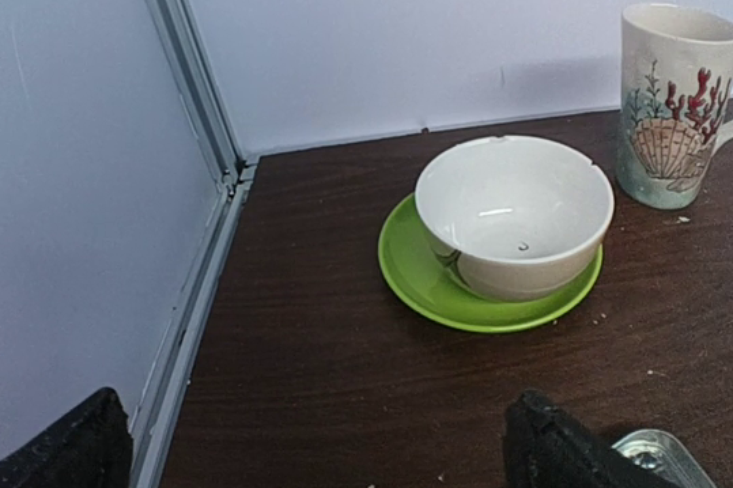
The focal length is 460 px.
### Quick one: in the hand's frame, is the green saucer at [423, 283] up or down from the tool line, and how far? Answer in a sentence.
For the arm to point straight at the green saucer at [423, 283], its up/down shift in the tool frame is 86mm down.

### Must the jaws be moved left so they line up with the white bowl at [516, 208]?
no

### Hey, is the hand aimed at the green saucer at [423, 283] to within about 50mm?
no

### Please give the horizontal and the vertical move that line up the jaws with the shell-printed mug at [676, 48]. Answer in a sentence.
Getting the TCP in line with the shell-printed mug takes 222mm right and 76mm up.

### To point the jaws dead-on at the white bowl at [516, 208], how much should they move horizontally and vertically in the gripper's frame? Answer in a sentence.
Aligning the claw with the white bowl at [516, 208] in the gripper frame takes 135mm right and 48mm down.

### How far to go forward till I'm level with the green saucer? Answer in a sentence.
In the pointing direction, the distance still to close between the jaws and the green saucer is 167mm.

